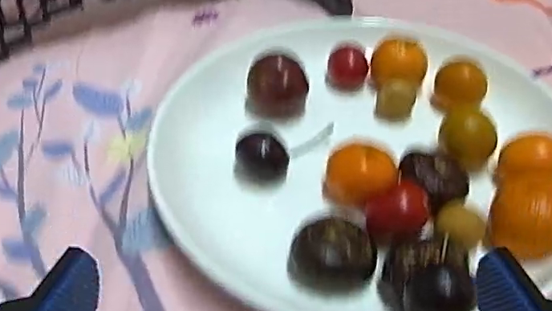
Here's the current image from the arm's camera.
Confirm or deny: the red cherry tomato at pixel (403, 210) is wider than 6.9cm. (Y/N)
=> N.
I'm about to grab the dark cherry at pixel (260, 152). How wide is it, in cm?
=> 2.9cm.
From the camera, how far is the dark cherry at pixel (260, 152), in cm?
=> 26.5cm.
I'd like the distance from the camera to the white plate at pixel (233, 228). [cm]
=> 24.8cm.
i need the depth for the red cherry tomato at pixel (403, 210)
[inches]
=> 8.7in.
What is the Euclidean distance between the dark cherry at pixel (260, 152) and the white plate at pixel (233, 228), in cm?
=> 4.4cm.
